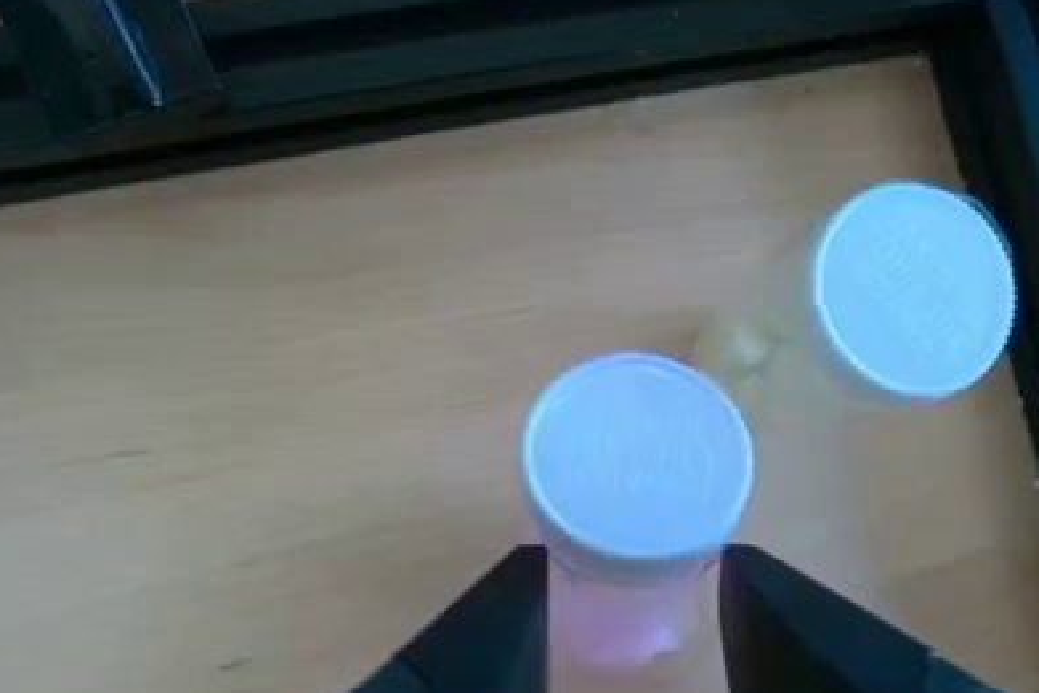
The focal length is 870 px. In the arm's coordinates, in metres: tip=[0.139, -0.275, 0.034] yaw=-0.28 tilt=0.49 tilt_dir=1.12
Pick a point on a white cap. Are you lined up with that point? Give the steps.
White cap: pixel (639, 447)
Spot straight below the gripper: (649, 586)
Offset right in the image ≈ -0.003 m
Offset up in the image ≈ 0.016 m
Image right, in the arm's axes = (cos(yaw), sin(yaw)) = (cos(-0.28), sin(-0.28)) = (0.961, -0.276)
Image up, in the arm's axes = (-sin(yaw), cos(yaw)) = (0.276, 0.961)
Move = offset right · image right + offset up · image up = -0.003 · (0.961, -0.276) + 0.016 · (0.276, 0.961) = (0.002, 0.016) m
Target = tip + move = (0.139, -0.275) + (0.002, 0.016) = (0.141, -0.259) m
Length of the move = √(0.002² + 0.016²) = 0.016 m
Lined up (within 0.02 m)? 0.016 < 0.02, so yes
